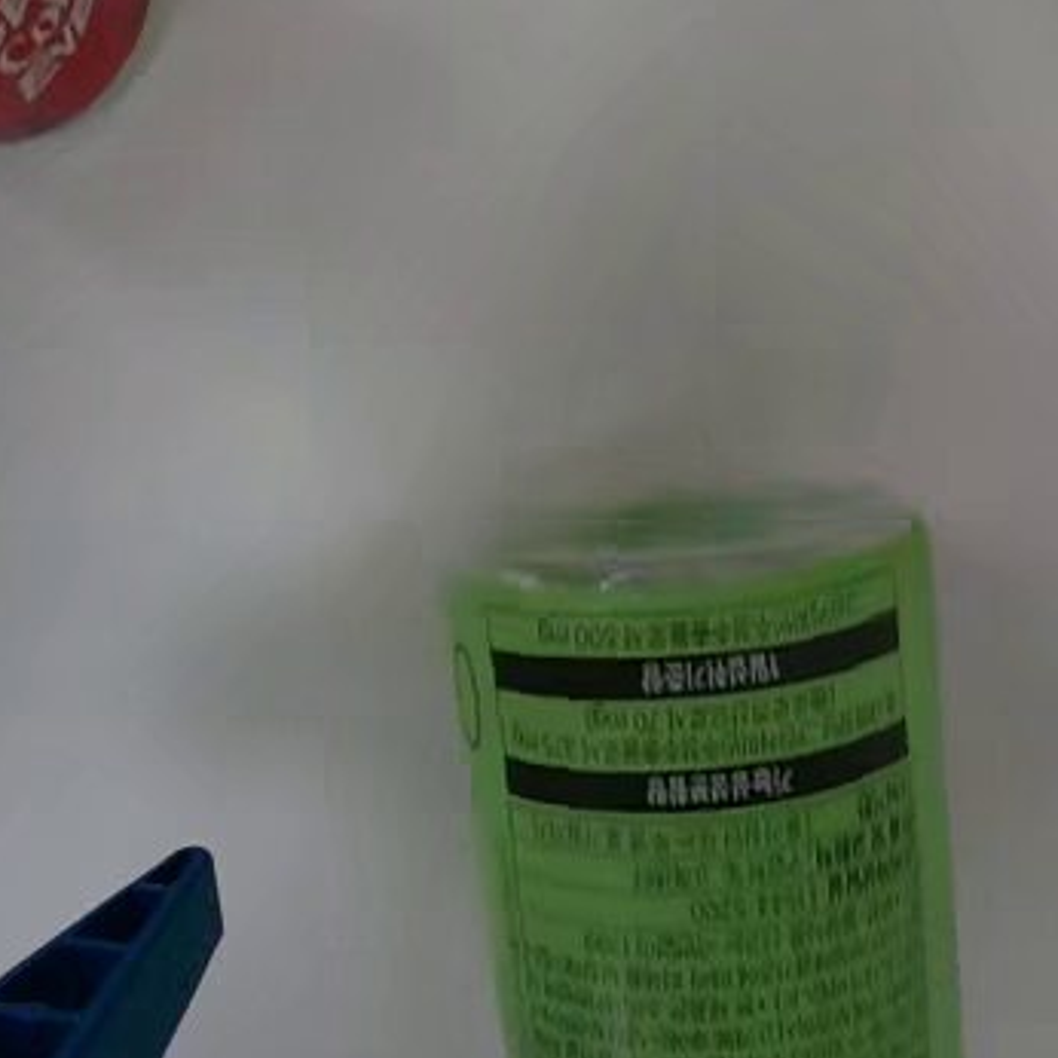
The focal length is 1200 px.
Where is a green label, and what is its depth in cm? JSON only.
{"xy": [729, 949], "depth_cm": 13.4}
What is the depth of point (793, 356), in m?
0.189
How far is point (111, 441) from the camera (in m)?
0.182
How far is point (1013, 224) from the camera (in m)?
0.189
